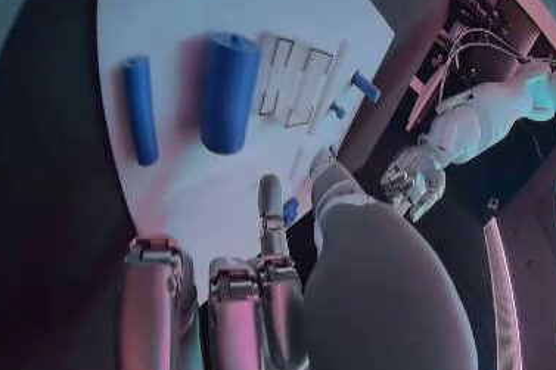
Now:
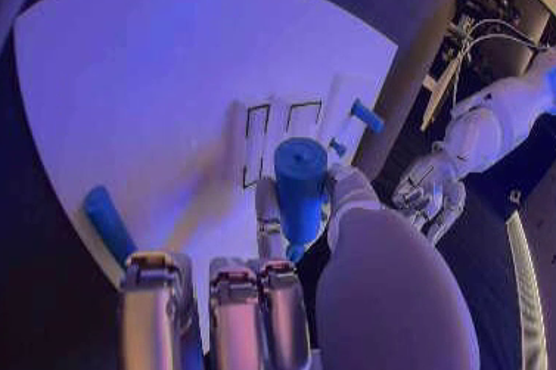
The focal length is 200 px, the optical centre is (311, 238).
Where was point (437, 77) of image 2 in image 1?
[424, 80]
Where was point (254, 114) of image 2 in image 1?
[281, 44]
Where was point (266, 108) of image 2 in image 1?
[290, 43]
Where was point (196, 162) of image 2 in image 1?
hidden
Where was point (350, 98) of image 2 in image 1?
[351, 68]
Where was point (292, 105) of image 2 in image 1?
[311, 48]
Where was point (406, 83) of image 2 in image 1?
[398, 73]
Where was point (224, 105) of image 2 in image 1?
[256, 31]
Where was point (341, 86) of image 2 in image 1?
[345, 53]
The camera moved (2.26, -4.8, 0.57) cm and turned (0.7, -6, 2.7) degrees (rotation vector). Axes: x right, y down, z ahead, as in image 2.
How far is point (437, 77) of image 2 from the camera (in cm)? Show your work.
Match in image 1: (424, 80)
Lens distortion: too large to triangulate
Estimated depth ≈ 121.9 cm
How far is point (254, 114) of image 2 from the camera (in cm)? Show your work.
Match in image 1: (281, 44)
Lens distortion: too large to triangulate
Estimated depth ≈ 11.9 cm
